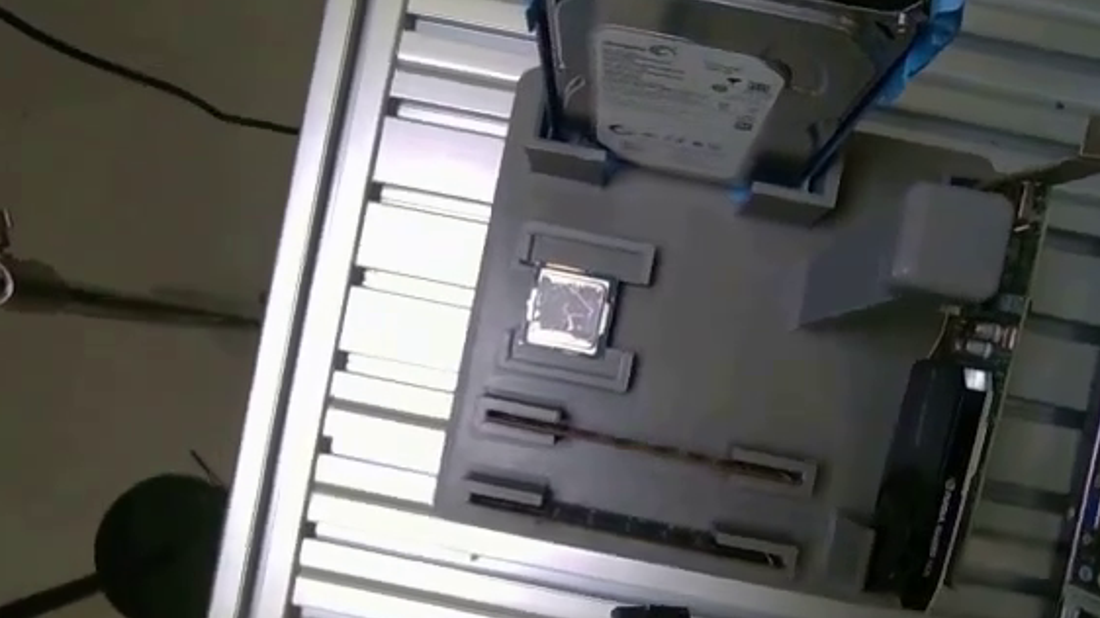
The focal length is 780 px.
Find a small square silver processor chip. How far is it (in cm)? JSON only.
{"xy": [568, 309], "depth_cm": 33.3}
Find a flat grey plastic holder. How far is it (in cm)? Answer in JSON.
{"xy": [742, 354], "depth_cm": 34.3}
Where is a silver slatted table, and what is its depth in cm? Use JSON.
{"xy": [372, 570], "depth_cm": 35.6}
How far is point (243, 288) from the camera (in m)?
1.164
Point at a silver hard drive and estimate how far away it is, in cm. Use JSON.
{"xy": [733, 69], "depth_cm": 23.3}
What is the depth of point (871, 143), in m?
0.341
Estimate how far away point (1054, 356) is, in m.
0.349
